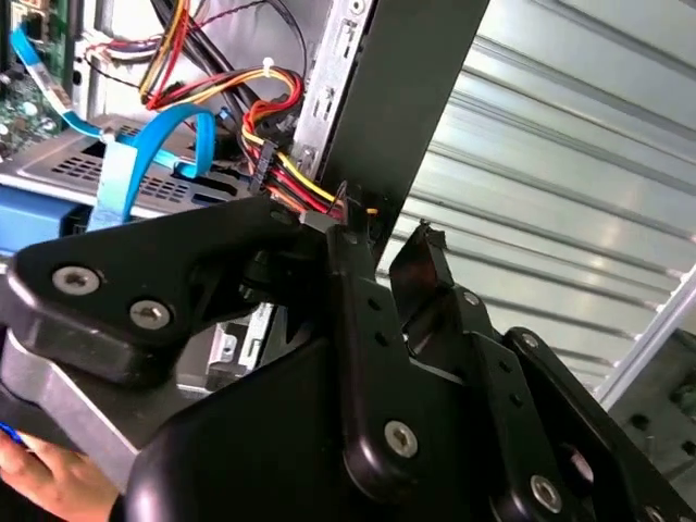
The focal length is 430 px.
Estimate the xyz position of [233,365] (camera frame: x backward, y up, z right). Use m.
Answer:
(-0.215, -0.054, -0.057)

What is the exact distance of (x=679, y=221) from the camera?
1.336 feet

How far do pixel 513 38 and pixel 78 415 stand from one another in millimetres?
350

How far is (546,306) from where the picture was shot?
43.5 centimetres

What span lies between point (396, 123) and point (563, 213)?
290 millimetres

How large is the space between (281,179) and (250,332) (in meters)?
0.076

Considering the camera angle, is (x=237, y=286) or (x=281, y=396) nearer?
(x=281, y=396)

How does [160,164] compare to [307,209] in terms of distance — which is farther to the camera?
[160,164]

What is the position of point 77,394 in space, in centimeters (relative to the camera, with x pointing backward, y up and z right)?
(-6.3, -2.0, -3.9)

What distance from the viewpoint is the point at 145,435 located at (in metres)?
0.061

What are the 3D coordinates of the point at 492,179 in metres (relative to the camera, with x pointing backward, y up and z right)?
(-0.363, 0.067, 0.123)

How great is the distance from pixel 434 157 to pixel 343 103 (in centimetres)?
20.5

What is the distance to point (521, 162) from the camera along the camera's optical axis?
0.359 metres

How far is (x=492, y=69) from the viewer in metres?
0.321

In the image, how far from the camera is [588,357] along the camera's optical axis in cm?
47.8

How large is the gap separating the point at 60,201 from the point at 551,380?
195 millimetres

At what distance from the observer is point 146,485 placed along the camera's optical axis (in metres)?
0.051

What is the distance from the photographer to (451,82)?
153 mm

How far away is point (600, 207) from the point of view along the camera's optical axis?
38.8 centimetres

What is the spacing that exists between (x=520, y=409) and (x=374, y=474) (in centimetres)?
3.9

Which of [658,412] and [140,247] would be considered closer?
[140,247]

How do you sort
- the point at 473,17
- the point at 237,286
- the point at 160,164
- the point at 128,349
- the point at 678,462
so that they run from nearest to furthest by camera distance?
1. the point at 128,349
2. the point at 237,286
3. the point at 473,17
4. the point at 160,164
5. the point at 678,462

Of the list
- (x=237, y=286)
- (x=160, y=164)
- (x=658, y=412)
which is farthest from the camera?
(x=658, y=412)
